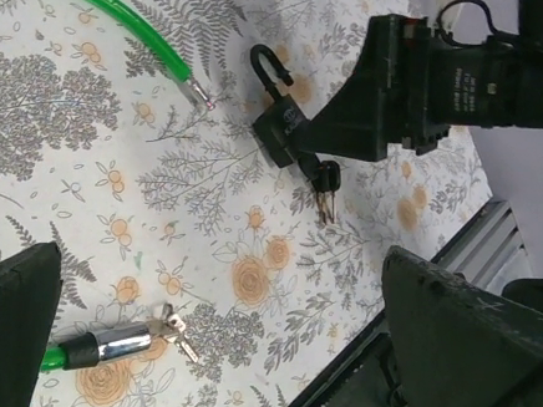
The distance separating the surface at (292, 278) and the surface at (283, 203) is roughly 6.8 cm.
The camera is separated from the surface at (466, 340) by 9.9 cm.
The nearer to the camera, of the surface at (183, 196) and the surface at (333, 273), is the surface at (183, 196).
